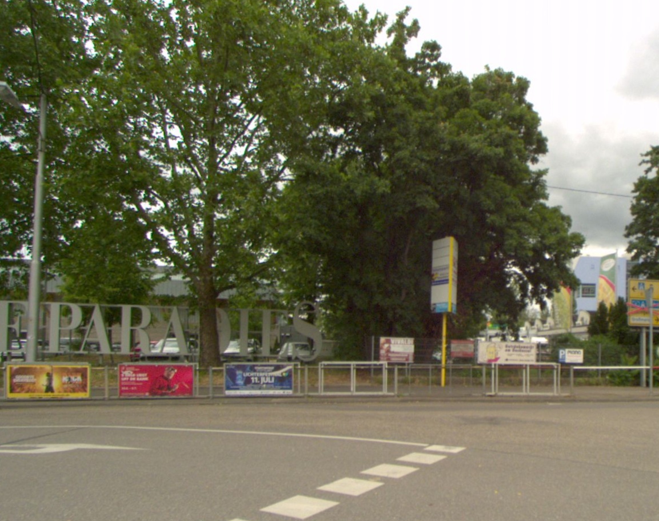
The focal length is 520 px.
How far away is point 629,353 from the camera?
18.2 meters

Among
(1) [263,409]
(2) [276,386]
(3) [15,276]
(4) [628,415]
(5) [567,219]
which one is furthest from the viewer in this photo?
(3) [15,276]

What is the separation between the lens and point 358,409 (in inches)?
528

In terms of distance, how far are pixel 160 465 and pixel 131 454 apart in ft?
3.41

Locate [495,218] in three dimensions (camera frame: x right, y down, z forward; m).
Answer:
(5.64, -1.47, 17.03)

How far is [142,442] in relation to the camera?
28.9 feet

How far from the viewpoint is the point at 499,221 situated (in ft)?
55.2

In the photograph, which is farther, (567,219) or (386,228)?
(386,228)

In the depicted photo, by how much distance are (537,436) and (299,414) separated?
5.92 m

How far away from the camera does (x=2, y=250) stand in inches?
1086

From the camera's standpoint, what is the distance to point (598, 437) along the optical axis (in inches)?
313

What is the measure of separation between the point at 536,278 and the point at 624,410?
8.73 metres

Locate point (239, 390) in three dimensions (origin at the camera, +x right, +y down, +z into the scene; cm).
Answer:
(-237, 369, 1524)

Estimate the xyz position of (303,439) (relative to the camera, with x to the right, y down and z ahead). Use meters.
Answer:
(-0.38, 2.94, 8.60)

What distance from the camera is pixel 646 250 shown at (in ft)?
63.6

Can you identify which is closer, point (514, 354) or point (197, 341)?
point (514, 354)

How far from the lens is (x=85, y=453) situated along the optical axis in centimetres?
814

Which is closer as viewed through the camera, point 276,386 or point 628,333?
point 276,386

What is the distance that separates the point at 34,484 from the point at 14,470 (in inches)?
32.7

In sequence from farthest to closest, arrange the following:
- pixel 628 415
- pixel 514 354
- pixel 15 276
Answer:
1. pixel 15 276
2. pixel 514 354
3. pixel 628 415

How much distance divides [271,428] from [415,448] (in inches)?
139

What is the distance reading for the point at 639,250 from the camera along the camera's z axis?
19.8 m

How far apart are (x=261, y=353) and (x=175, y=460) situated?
1763 centimetres
